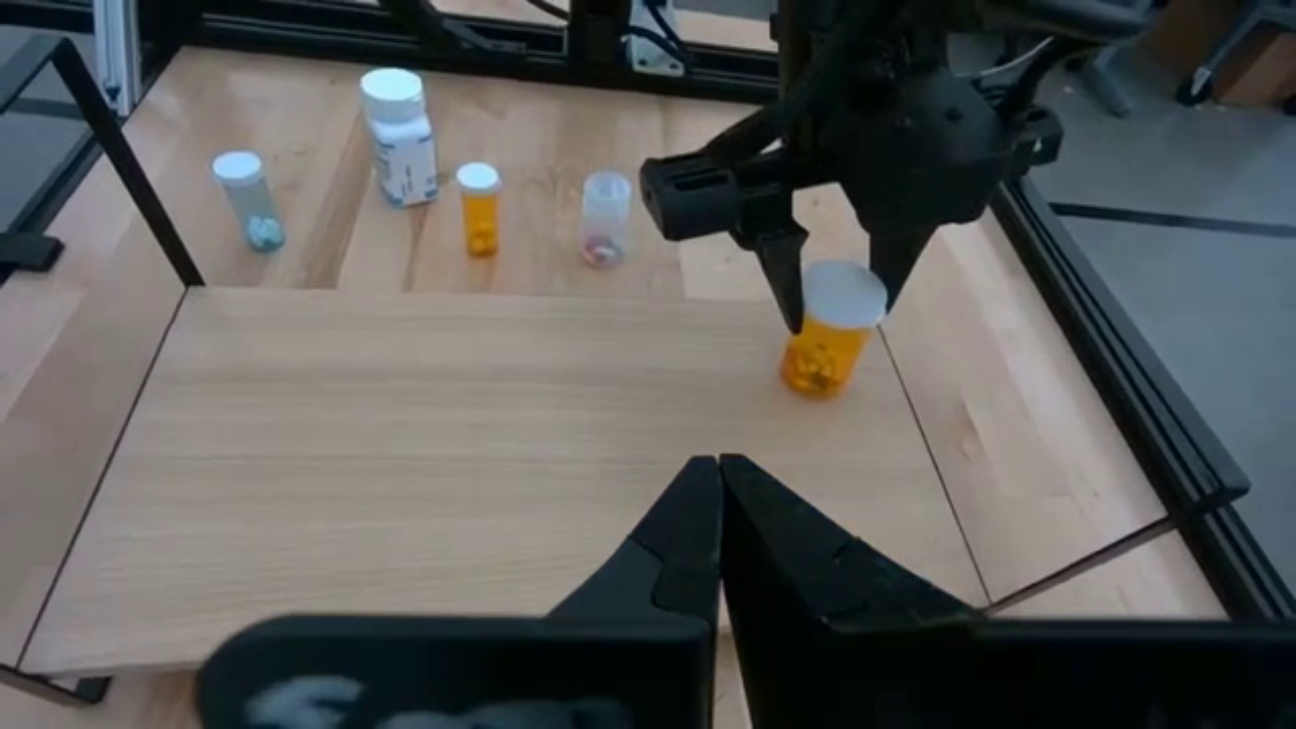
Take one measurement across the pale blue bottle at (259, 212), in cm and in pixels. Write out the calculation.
Actual size ≈ 6.3 cm
Edges: (229, 152), (276, 246)
Apparent size = √((276 − 229)² + (246 − 152)²) = 105 px
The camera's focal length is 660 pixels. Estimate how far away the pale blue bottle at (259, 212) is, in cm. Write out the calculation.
Depth = focal length × actual size / apparent size = 660 × 6.3 / 105 = 39.6 cm
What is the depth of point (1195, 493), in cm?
41.3
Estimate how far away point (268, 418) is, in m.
0.312
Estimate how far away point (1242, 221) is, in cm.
241.3
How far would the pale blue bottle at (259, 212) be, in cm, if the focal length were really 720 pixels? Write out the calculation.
Depth = focal length × actual size / apparent size = 720 × 6.3 / 105 = 43.2 cm
